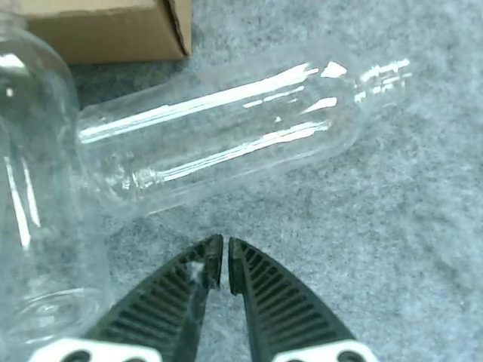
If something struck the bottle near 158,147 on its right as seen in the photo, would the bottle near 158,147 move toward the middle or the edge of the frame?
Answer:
The edge.
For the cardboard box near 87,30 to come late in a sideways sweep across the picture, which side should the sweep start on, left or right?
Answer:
Right.
